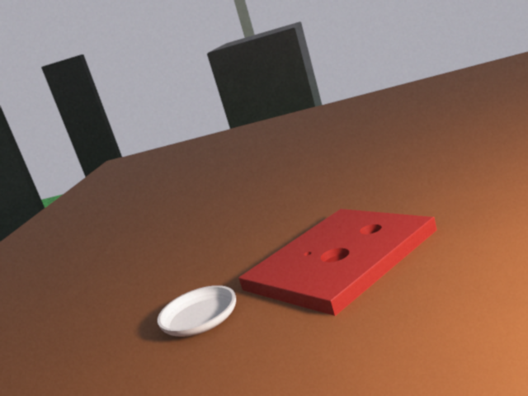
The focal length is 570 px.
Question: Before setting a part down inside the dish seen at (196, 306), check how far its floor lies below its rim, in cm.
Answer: approx. 1.0 cm

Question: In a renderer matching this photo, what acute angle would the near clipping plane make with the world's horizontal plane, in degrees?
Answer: approx. 72°

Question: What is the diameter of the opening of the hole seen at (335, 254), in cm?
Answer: approx. 2.8 cm

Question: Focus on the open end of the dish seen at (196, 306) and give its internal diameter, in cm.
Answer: approx. 6.9 cm

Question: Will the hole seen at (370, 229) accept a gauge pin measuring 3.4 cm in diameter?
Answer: no

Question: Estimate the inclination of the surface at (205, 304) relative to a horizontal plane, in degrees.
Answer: approx. 0°

